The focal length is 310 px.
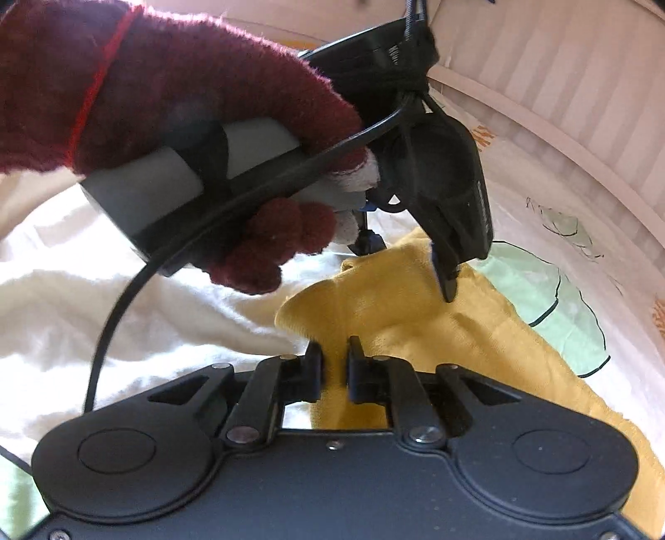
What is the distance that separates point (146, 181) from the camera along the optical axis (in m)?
0.067

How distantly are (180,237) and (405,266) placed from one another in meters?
0.138

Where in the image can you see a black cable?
[125, 299]

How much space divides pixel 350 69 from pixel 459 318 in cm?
16.9

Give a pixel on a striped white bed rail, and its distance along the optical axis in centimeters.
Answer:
[561,83], 68.7 centimeters

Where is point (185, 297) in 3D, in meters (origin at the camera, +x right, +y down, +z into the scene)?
(-0.076, 0.012, 0.142)

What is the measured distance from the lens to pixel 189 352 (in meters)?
0.131

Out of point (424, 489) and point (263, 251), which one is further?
point (263, 251)

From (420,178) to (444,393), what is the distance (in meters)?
0.097

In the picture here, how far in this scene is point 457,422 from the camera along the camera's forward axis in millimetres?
64

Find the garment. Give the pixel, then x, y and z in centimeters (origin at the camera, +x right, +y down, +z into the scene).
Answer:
(416, 316), at (4.9, 2.6, 18.7)

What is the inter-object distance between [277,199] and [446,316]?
150 millimetres

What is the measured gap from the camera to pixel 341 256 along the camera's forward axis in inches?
8.67

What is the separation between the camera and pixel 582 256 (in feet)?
1.602

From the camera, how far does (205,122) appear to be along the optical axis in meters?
0.072

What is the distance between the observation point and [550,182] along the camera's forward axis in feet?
2.482

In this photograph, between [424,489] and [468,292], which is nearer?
[424,489]

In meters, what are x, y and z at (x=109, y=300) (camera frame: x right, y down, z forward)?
(-0.106, 0.012, 0.116)

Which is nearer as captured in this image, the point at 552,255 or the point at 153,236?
the point at 153,236

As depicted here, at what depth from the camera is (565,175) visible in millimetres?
787

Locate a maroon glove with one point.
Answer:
(187,104)
